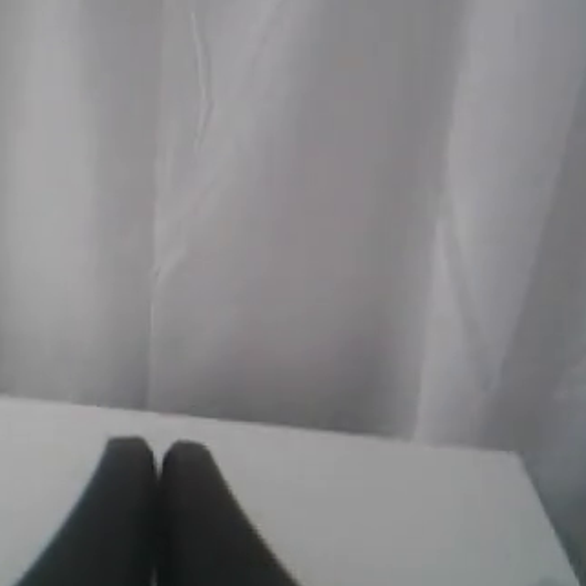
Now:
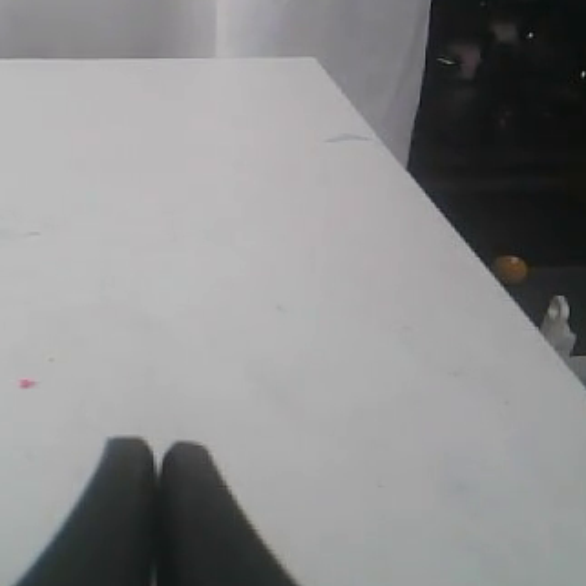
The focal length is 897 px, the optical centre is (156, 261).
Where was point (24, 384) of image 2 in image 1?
out of view
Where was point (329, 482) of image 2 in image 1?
out of view
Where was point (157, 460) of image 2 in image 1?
on the gripper
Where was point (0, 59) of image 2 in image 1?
[206, 406]
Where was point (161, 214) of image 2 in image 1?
out of view
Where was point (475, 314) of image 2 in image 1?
out of view
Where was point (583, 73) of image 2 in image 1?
out of view
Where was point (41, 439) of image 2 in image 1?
out of view
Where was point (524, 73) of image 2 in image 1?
out of view
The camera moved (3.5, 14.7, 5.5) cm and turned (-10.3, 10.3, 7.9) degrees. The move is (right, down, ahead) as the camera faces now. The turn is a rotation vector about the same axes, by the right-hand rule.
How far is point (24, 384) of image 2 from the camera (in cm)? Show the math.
In image 1: out of view, so can't triangulate
Estimated depth ≈ 38.6 cm
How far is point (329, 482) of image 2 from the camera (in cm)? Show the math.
In image 1: out of view, so can't triangulate
Estimated depth ≈ 34.0 cm
